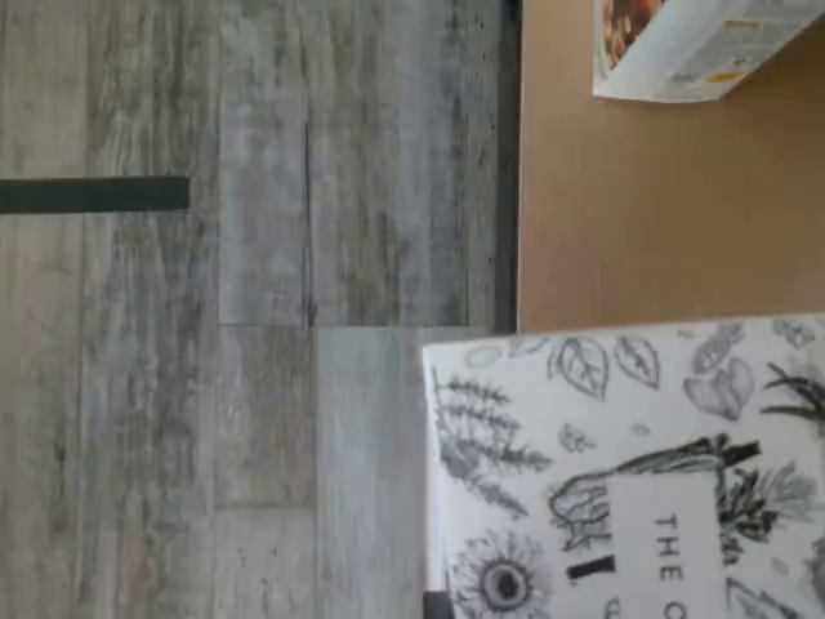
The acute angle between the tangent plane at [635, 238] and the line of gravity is 90°.
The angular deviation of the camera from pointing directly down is 3°.
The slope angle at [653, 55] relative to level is 90°.
